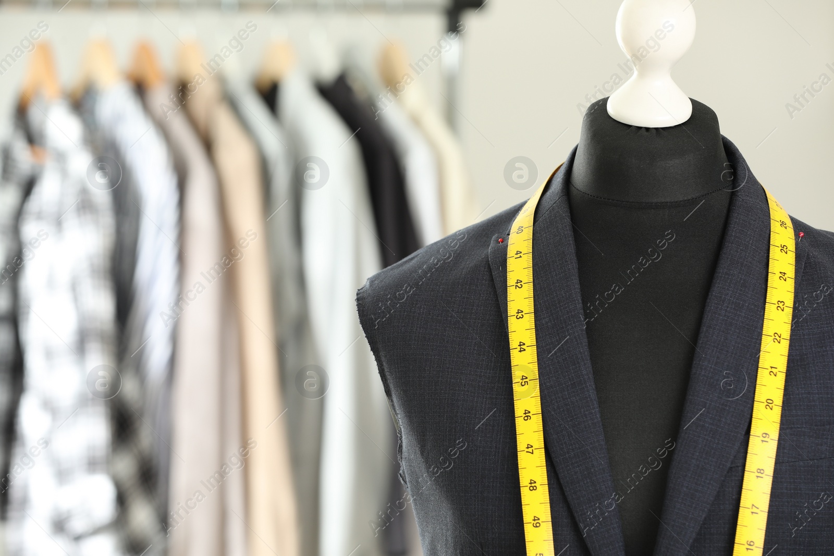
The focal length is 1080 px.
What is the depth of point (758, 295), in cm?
129.3
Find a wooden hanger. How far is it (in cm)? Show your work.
Pixel: (40, 76)
Edges: (25, 108), (48, 42)
Apparent size = √((48 - 25)² + (108 - 42)²) = 70 px
Physical size ≈ 13.4 cm
Distance from the camera = focal length × physical size / apparent size = 1080 × 13.4 / 70 = 206.7 cm
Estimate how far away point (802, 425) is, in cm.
125.3
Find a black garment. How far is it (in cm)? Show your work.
Pixel: (377, 172)
Edges: (342, 75), (407, 255)
Apparent size = √((407 - 342)² + (255 - 75)²) = 191 px
Physical size ≈ 35.0 cm
Distance from the camera = focal length × physical size / apparent size = 1080 × 35.0 / 191 = 197.9 cm
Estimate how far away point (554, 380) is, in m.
1.286
